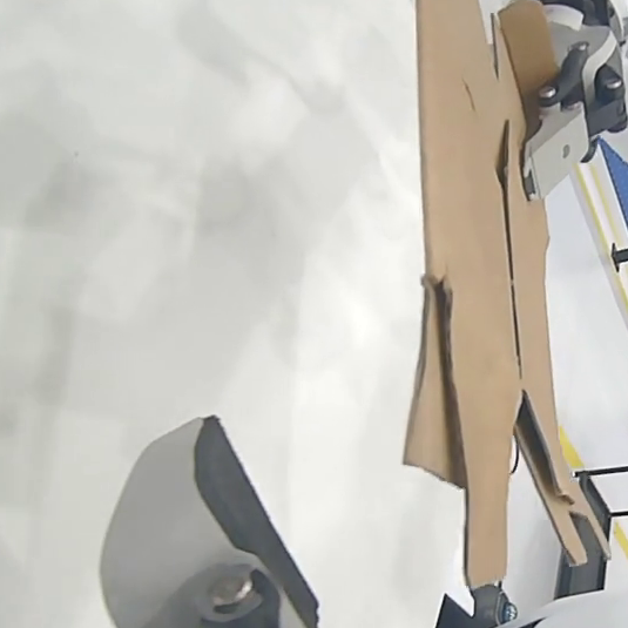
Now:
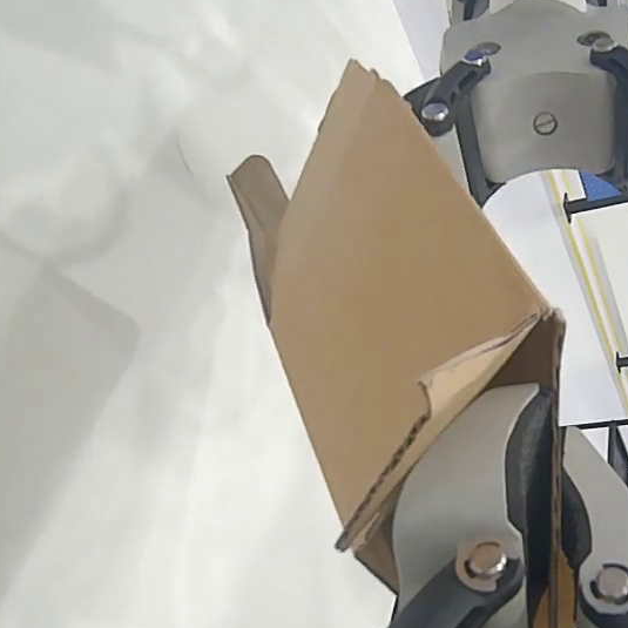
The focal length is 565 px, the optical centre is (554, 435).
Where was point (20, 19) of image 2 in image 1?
[147, 117]
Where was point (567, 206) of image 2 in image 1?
[615, 255]
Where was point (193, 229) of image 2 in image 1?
[276, 281]
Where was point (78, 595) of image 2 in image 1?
hidden
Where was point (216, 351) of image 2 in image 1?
[291, 381]
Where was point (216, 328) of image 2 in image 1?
[292, 362]
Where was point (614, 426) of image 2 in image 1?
out of view
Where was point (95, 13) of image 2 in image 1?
[204, 110]
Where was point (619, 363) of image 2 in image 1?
out of view
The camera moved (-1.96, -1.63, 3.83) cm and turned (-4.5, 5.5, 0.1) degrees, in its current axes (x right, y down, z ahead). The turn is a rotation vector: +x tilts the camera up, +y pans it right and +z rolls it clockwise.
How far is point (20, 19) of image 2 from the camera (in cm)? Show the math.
Match in image 1: (147, 117)
Lens distortion: too large to triangulate
Depth by eye ≈ 20.4 cm
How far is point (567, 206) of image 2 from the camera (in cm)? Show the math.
Match in image 1: (615, 255)
Lens distortion: small
With the camera's turn undone = (615, 255) rotated by (4.5, -5.5, -0.1) degrees = (561, 206)
Shift in x = 561 - 567 = -6 px, too small to triangulate
Depth by eye ≈ 333.3 cm
